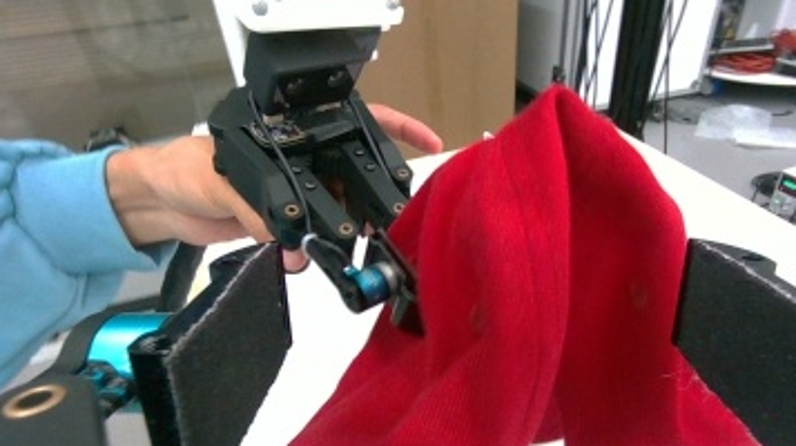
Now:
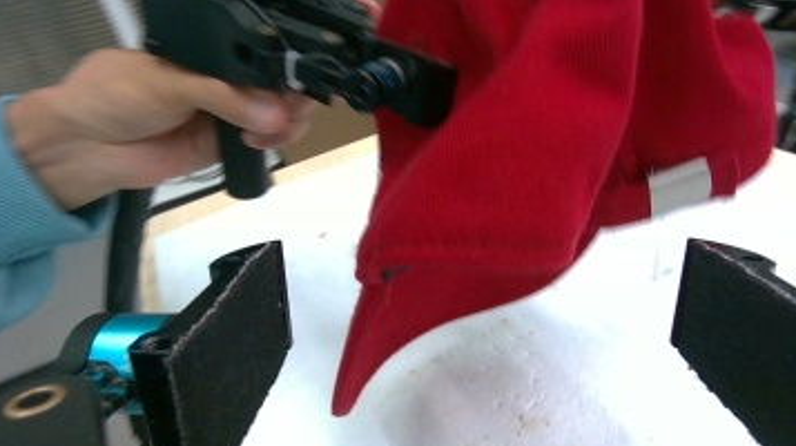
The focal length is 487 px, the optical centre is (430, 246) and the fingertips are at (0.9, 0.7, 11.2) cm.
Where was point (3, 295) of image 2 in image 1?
[80, 298]
